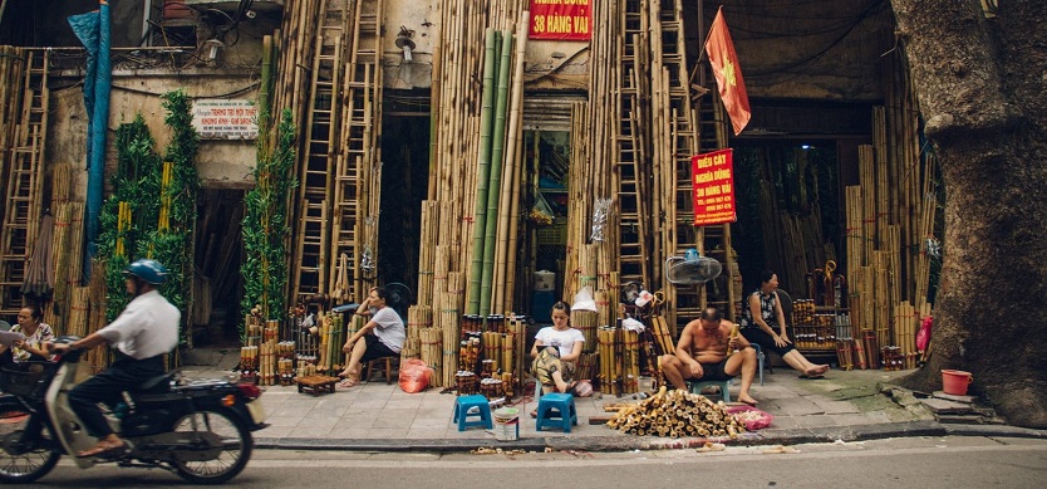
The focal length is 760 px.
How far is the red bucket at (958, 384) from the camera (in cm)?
750.0
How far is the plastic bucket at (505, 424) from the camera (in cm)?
675.0
